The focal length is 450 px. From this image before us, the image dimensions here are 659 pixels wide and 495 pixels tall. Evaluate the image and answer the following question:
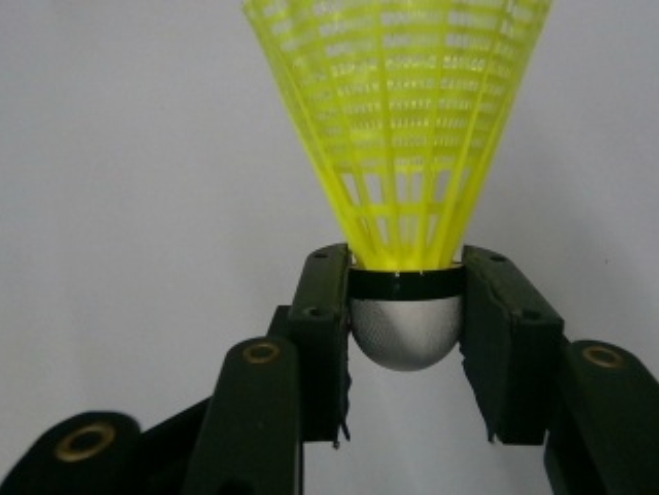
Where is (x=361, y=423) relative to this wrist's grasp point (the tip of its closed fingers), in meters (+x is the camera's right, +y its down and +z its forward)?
(-0.003, 0.064, 0.071)

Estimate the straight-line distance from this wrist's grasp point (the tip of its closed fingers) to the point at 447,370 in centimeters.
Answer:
9.0

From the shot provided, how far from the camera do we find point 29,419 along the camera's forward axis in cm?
20.4

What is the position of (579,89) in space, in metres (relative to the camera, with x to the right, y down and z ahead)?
(0.124, -0.078, 0.212)

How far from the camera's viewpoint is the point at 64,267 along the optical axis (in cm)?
22.4

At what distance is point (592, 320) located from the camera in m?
0.180

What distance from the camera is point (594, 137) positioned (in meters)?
0.204

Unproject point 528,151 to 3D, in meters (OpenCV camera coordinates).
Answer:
(0.095, -0.046, 0.206)

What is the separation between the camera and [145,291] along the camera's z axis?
214 mm

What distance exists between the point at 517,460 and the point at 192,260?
6.47 inches

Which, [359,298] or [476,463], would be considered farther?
[476,463]

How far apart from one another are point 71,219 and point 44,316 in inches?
1.90

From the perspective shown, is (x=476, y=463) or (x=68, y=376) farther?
(x=68, y=376)

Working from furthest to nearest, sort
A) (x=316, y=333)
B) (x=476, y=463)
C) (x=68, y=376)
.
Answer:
(x=68, y=376) > (x=476, y=463) > (x=316, y=333)

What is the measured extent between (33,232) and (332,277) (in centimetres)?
20.8

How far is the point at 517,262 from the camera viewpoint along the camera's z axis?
0.192 metres

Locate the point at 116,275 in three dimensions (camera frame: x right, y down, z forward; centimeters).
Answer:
(-10.1, 1.3, 21.8)

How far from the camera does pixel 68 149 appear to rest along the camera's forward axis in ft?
0.798

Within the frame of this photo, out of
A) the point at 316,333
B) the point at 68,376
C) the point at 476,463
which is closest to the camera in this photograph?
the point at 316,333

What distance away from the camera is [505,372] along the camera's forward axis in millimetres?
72

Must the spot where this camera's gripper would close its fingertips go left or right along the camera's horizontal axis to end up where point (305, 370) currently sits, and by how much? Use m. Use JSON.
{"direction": "left", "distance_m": 0.020}

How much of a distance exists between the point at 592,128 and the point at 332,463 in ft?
0.629

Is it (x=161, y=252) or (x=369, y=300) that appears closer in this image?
(x=369, y=300)

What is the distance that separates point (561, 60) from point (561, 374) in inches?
8.14

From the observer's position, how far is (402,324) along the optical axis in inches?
3.44

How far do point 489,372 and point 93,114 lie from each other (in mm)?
248

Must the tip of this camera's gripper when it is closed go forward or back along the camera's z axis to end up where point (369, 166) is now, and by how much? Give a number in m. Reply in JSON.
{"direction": "back", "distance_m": 0.033}
